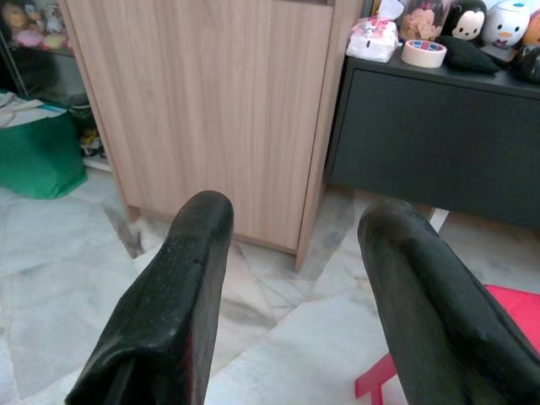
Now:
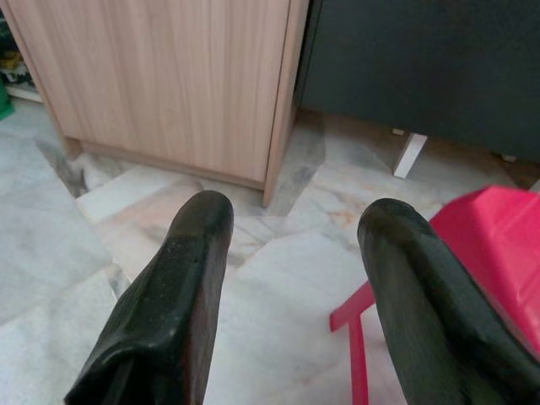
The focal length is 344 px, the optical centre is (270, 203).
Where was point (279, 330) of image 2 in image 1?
[307, 392]
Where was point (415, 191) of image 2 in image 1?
hidden
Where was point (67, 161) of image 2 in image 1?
[127, 224]
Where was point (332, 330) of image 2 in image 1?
[357, 396]
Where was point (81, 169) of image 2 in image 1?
[138, 231]
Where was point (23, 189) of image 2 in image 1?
[91, 249]
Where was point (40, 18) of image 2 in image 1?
[120, 120]
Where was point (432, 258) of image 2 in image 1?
on the gripper
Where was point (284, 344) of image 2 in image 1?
out of view
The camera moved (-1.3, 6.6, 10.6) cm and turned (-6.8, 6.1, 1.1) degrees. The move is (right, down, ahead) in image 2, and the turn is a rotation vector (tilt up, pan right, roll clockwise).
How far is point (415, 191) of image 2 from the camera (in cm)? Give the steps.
Same point in image 1: hidden, so can't triangulate
Depth ≈ 104.0 cm
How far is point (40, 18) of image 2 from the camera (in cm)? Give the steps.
Same point in image 1: (120, 120)
Lens distortion: small
Without the rotation = (120, 120) rotated by (6.8, -6.1, -1.1) degrees = (65, 73)
Shift in y = 73 − 18 = 55 px
Pixels from centre = 73 − 203 = -130 px
Depth = (focal length × move down − pixels from centre × move ahead) / shift = (344 × 6.6 − (-130) × 10.6) / 55 = (2270.4 − (-1378)) / 55 = 3648.4 / 55 = 66.3 cm
